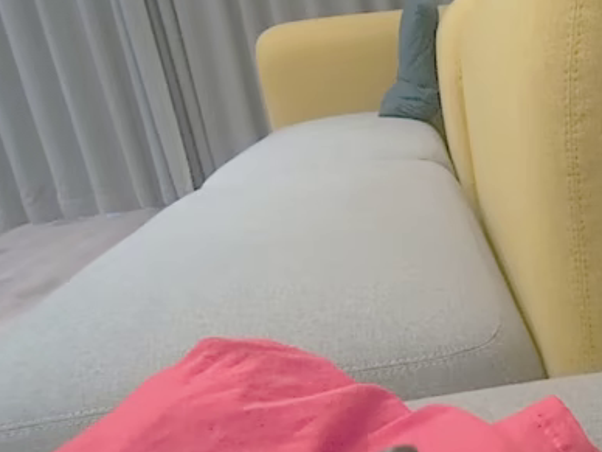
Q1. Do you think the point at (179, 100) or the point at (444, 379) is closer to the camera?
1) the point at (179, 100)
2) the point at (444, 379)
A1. 2

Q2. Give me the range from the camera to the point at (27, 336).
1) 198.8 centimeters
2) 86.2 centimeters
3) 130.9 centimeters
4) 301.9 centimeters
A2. 2

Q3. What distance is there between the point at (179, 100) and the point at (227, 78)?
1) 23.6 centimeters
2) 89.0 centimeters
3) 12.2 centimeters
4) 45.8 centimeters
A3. 1

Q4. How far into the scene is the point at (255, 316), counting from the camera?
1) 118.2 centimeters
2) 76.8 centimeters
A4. 2

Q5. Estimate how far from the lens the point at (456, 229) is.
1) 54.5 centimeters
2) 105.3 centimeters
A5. 2

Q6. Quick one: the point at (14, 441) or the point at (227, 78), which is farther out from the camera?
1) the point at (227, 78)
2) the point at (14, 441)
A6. 1

